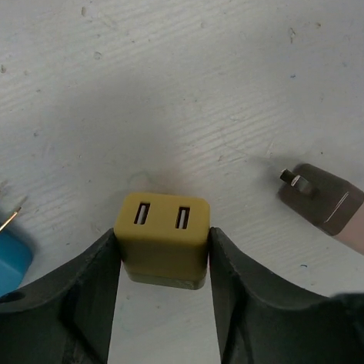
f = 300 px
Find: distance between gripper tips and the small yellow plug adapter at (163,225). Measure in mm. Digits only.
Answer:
19
